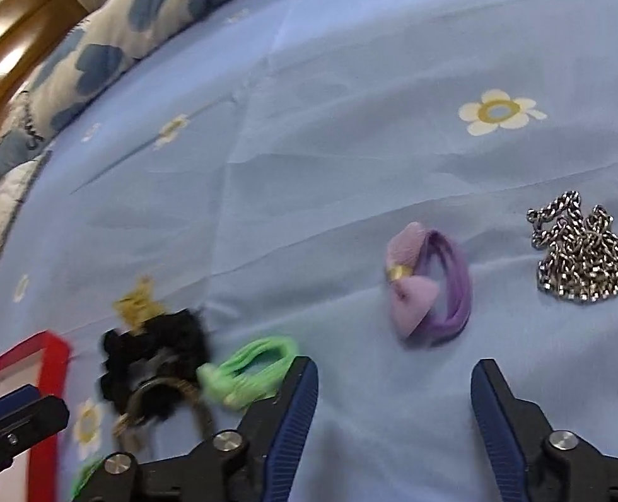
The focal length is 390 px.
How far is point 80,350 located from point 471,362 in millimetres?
291

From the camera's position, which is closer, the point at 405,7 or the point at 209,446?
the point at 209,446

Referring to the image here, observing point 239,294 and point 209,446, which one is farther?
point 239,294

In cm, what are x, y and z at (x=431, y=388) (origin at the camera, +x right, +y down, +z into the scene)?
(4.4, 5.2, 13.3)

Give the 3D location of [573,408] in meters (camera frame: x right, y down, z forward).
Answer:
(0.087, 0.054, 0.101)

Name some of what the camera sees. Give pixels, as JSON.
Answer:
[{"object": "silver chain", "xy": [591, 256]}, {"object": "purple bow tie", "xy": [420, 288]}]

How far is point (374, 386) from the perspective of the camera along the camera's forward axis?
145 mm

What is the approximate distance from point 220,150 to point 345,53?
5.24 inches

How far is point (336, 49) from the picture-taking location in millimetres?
314

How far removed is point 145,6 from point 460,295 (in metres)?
0.845

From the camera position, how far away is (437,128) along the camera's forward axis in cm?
20.5

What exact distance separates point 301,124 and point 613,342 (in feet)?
0.765

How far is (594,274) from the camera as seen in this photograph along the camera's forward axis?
0.123 metres

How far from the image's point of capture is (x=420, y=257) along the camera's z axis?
15.6 centimetres

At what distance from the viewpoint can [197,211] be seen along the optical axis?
273 millimetres

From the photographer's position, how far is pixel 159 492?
0.228 feet

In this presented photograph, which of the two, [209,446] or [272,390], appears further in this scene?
[272,390]

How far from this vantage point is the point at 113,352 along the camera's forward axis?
0.210 meters
